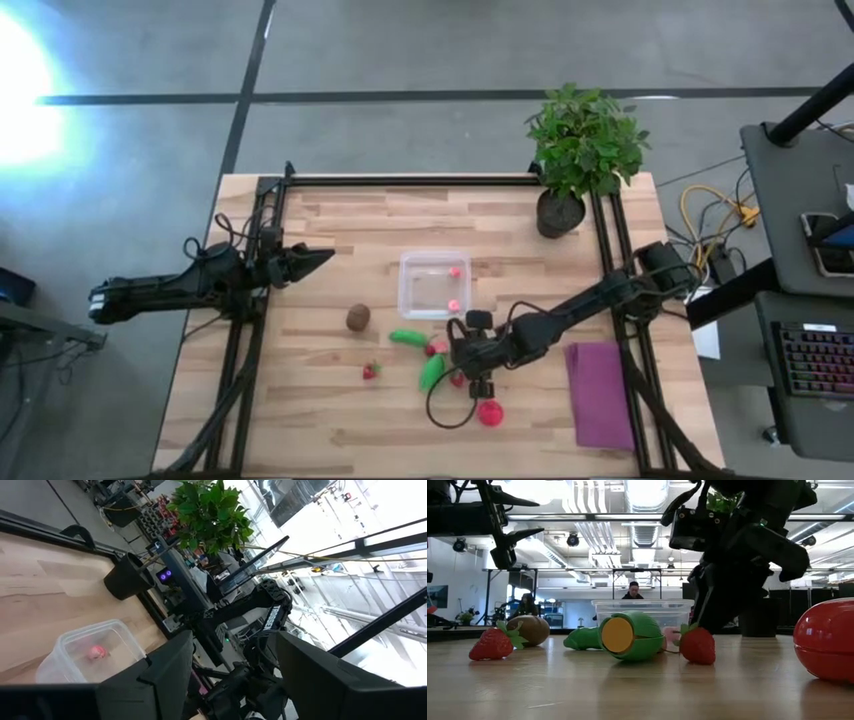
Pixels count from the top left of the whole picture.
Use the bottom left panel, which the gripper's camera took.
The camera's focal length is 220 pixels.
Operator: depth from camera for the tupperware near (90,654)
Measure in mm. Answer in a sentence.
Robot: Its depth is about 353 millimetres.
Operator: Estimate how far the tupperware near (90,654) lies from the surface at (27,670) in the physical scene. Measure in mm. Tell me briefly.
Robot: Around 86 millimetres, point to point.
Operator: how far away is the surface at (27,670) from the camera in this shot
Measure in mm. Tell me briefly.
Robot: About 276 millimetres.
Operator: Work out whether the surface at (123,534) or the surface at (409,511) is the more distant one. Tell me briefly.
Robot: The surface at (123,534).
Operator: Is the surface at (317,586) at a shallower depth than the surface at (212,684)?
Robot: No
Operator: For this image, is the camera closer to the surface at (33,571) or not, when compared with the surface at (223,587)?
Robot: Yes
